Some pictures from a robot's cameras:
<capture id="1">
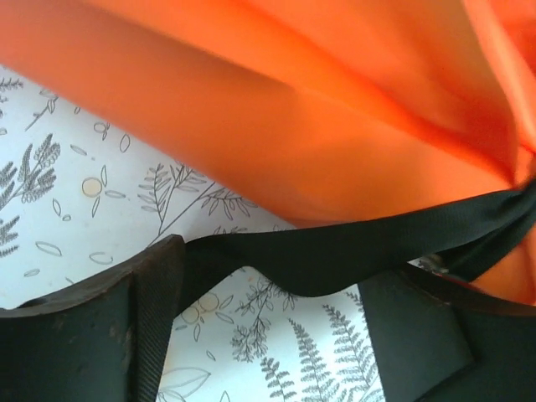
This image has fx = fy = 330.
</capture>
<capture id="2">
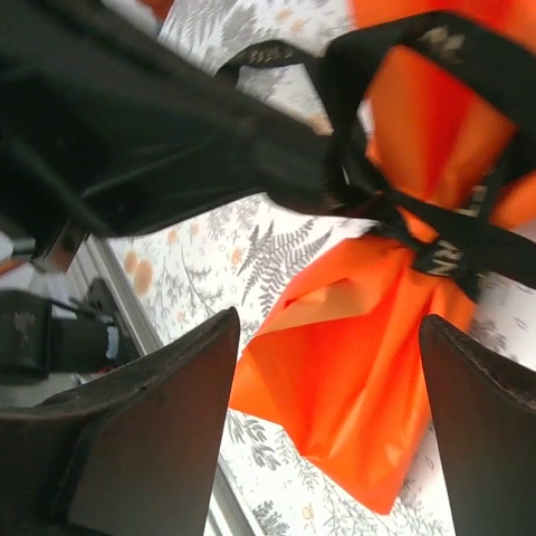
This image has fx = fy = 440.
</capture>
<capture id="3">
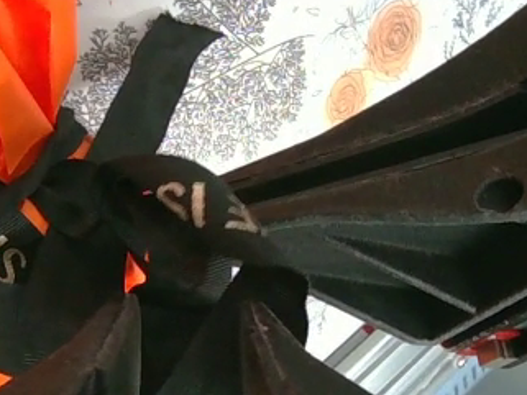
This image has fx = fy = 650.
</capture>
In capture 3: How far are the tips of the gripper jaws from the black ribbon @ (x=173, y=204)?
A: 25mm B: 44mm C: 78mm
A
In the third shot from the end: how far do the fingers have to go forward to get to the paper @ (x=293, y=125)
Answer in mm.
10mm
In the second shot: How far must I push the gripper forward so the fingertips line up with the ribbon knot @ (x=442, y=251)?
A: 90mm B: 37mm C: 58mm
C
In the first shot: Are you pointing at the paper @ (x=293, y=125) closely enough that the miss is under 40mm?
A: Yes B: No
B
